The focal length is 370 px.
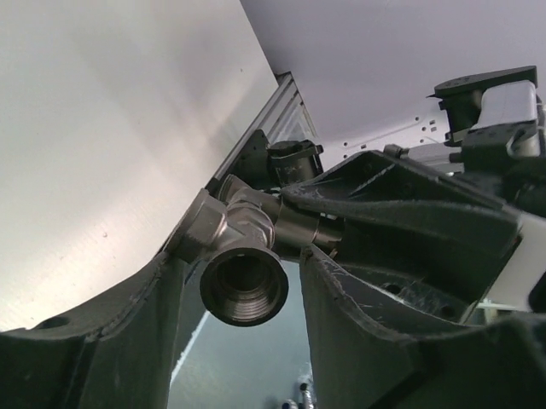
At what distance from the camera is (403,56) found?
73.9 cm

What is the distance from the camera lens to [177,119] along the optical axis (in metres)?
0.528

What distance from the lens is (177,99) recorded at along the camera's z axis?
532 mm

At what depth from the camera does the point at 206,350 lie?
1.733 ft

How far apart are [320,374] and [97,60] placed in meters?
0.448

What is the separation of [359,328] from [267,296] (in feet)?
0.236

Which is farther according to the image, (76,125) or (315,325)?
(76,125)

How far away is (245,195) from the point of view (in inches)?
8.02

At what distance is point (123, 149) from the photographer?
0.444 meters

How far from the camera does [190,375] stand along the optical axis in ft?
1.633

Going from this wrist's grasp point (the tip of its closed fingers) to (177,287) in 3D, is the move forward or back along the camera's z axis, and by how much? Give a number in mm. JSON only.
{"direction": "back", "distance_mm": 23}

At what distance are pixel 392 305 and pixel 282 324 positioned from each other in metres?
0.657

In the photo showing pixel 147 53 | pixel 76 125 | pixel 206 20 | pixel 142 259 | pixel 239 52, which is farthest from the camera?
pixel 239 52

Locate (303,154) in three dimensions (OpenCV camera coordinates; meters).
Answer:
(0.042, -0.072, 0.535)

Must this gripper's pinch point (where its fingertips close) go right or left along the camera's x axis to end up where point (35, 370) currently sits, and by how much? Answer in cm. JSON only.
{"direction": "left", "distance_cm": 1.8}

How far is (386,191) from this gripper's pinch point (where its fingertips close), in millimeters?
119

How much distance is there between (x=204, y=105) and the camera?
58.3 centimetres

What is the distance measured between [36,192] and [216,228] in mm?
303

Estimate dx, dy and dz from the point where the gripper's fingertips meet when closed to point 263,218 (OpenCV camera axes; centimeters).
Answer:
(0.8, -1.2, 2.2)

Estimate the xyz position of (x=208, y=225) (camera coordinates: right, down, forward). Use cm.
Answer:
(-2.5, 0.8, 14.1)

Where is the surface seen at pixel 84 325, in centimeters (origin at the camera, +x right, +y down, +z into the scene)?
(-3.6, 2.3, 6.7)

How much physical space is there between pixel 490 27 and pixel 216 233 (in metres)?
0.731

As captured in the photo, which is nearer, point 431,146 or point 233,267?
point 233,267

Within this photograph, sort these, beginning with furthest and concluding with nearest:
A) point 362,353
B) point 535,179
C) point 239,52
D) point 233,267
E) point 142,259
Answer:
1. point 239,52
2. point 142,259
3. point 535,179
4. point 233,267
5. point 362,353

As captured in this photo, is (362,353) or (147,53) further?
(147,53)

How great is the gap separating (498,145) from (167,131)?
1.287 feet

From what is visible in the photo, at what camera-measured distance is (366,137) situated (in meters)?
0.577
